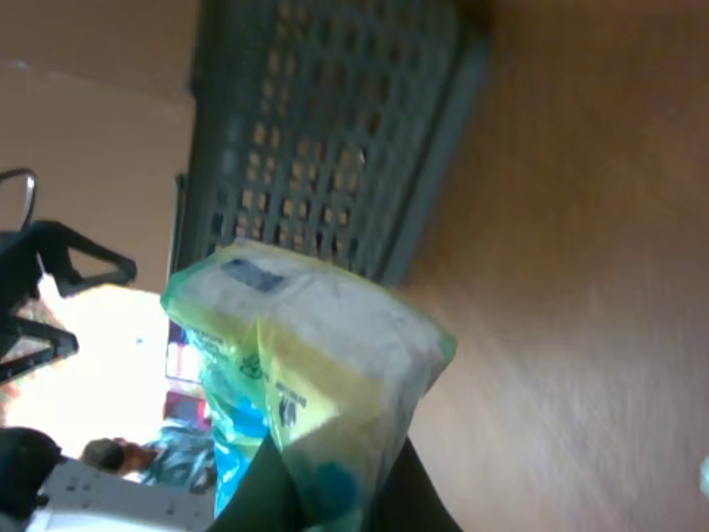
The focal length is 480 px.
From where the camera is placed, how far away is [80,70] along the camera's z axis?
30.95 inches

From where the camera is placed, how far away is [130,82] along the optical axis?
31.65 inches

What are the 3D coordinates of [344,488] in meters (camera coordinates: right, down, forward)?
(-0.001, 0.032, 0.070)

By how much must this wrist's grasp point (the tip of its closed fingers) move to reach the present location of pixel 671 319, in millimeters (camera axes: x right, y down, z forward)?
(158, -8, 142)

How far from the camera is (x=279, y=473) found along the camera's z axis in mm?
69

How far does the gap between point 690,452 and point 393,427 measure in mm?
209

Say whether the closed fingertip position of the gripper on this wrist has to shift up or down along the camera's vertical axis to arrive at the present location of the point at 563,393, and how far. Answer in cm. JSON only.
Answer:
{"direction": "down", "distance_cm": 4.3}

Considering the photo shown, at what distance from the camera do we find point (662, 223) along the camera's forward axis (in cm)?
25.3

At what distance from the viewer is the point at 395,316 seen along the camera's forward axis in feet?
0.288

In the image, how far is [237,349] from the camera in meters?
0.087

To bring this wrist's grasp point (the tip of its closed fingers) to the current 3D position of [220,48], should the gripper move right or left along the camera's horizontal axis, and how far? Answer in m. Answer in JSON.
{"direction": "left", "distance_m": 0.112}

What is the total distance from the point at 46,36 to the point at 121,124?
17.4 centimetres

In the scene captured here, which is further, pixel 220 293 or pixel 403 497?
pixel 220 293

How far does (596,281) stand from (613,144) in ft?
0.282

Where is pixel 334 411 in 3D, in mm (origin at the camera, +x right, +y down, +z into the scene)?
(-3, 22, 71)

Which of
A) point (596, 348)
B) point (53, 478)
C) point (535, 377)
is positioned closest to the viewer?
point (596, 348)

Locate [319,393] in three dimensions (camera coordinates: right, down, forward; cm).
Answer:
(-0.5, 1.9, 7.3)

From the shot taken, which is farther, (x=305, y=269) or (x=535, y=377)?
(x=535, y=377)

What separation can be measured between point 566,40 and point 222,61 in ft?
0.930

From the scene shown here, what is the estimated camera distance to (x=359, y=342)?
8.0 cm

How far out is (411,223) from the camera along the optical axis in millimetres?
586

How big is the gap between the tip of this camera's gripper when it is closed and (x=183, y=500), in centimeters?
51.0

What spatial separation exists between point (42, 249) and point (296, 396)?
1.242 ft

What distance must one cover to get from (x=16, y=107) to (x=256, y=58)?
0.629m

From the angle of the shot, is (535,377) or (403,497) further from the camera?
(535,377)

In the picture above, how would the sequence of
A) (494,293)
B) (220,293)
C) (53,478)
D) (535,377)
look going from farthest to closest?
(53,478) > (494,293) > (535,377) > (220,293)

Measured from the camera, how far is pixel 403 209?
57.2 cm
